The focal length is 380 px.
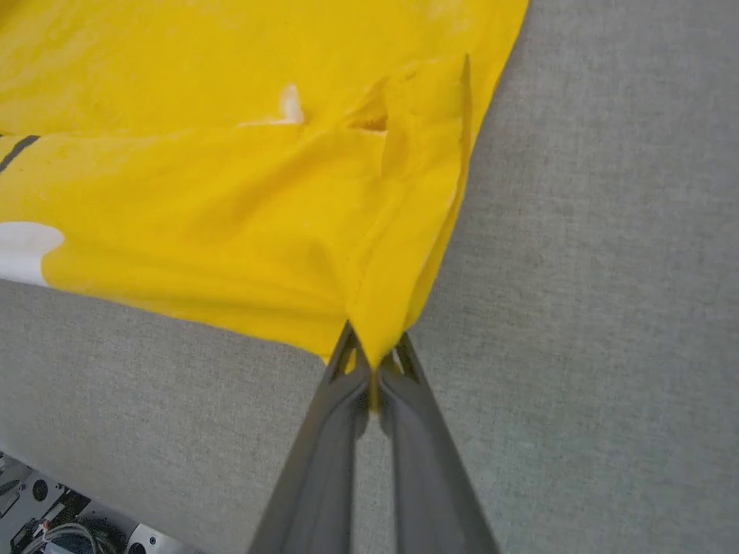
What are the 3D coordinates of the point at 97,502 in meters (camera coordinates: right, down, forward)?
(-0.129, 0.107, 0.171)

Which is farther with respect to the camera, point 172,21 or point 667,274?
point 172,21

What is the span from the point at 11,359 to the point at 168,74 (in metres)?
0.170

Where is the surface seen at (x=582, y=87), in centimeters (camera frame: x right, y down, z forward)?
(8.5, -7.6, 15.5)

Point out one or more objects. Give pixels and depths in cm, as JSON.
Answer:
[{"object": "garment", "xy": [191, 139], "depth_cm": 17.9}]

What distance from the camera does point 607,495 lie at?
0.120m

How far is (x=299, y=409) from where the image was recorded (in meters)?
0.153

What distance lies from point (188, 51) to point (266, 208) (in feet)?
0.323

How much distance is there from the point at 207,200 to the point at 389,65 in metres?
0.096

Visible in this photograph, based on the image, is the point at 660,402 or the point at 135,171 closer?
the point at 660,402

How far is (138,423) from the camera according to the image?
0.557 feet

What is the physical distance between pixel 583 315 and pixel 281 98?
156mm

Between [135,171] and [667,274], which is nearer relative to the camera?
[667,274]

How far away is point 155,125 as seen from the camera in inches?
7.53

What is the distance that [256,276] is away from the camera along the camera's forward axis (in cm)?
15.8

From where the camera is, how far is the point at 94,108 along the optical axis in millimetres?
202

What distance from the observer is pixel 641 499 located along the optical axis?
117mm

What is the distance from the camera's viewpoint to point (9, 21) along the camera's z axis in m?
0.227
